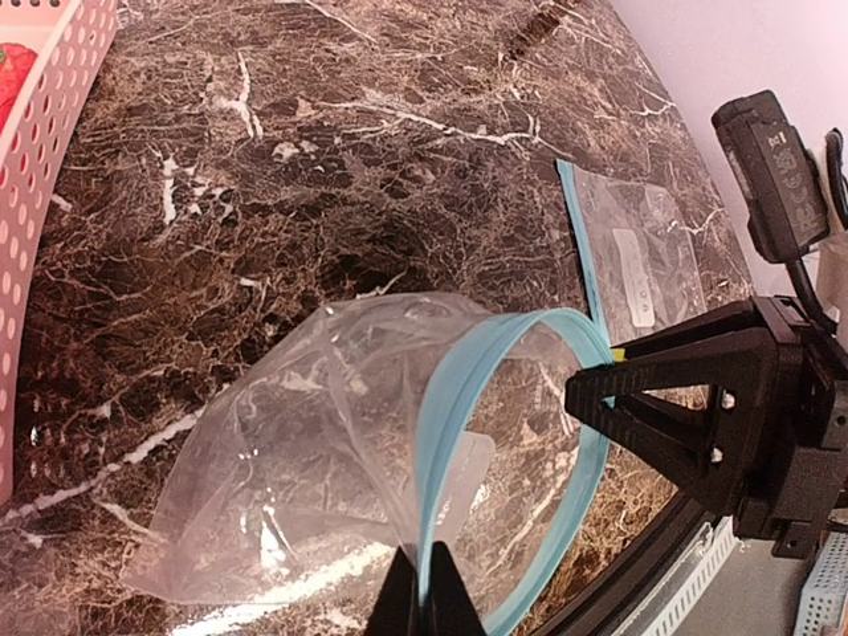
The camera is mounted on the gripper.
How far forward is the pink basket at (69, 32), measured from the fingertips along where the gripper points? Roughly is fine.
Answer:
Approx. 4 in.
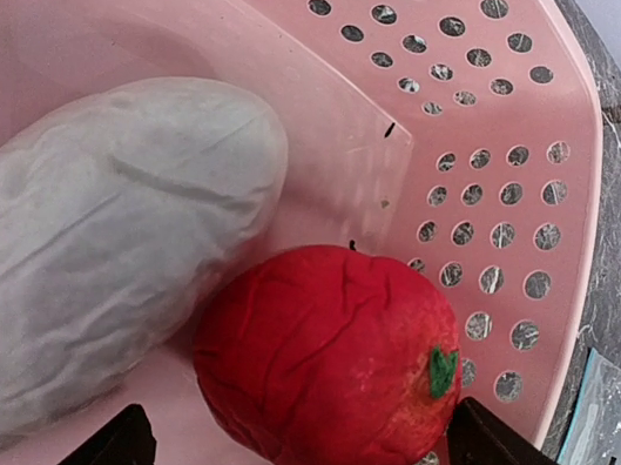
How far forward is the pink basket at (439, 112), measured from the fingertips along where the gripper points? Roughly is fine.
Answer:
Approx. 3 in.
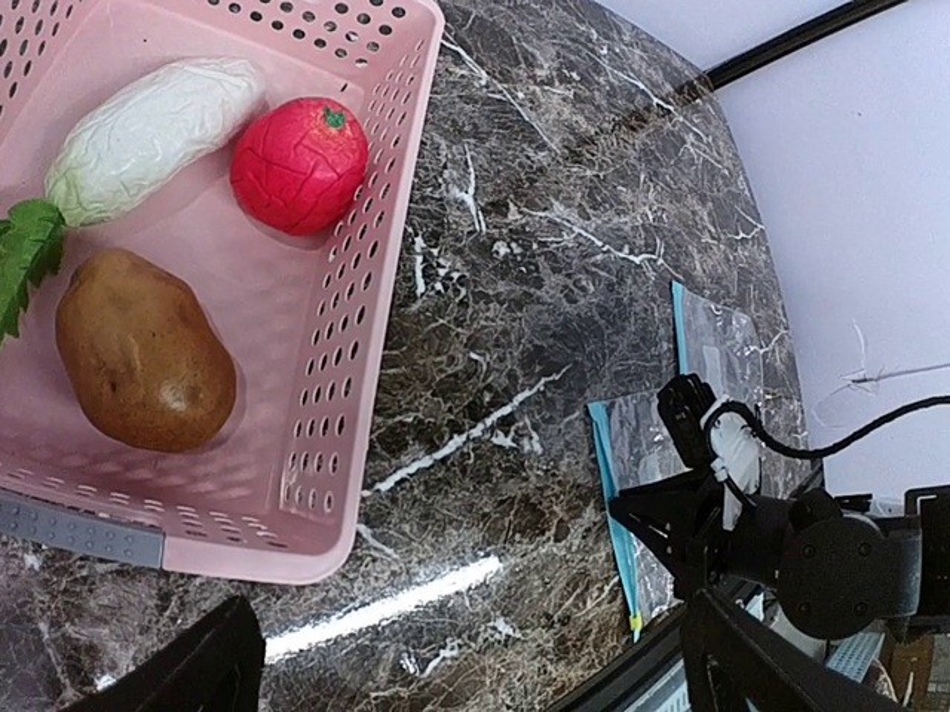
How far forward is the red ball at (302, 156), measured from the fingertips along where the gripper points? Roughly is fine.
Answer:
Approx. 6 in.
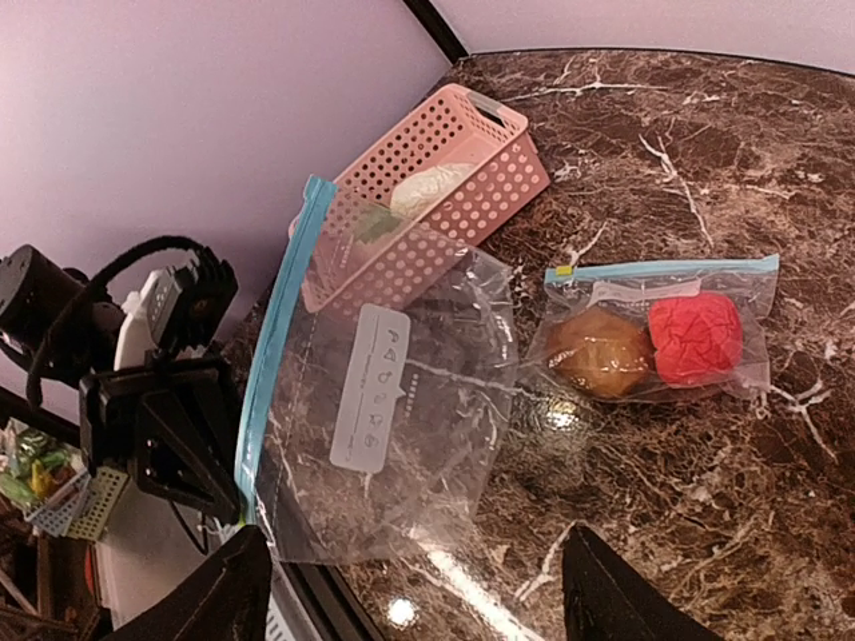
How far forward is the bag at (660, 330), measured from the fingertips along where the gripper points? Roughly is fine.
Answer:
Approx. 7 in.
